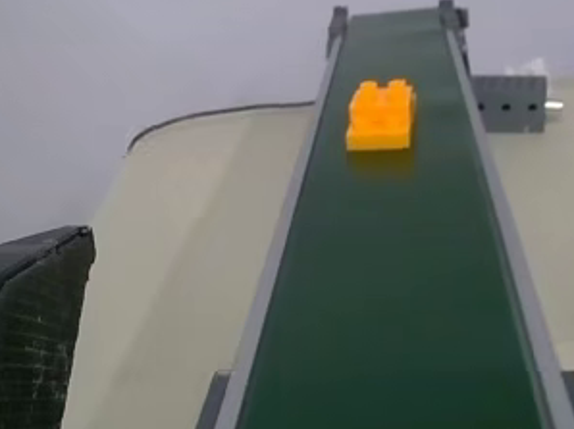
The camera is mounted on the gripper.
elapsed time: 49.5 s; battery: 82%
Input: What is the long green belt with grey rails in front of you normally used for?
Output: It is normally used to carry items from one place to another.
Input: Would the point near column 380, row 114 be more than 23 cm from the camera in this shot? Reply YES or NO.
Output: YES.
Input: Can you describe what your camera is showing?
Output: A green belt with grey side rails runs away from the camera over a pale surface, carrying an orange-yellow studded toy brick near its far end.
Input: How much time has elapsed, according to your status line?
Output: The elapsed time is 49.5 seconds.
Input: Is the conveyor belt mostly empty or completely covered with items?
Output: Mostly empty
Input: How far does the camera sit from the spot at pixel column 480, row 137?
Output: 36.1 cm or so.
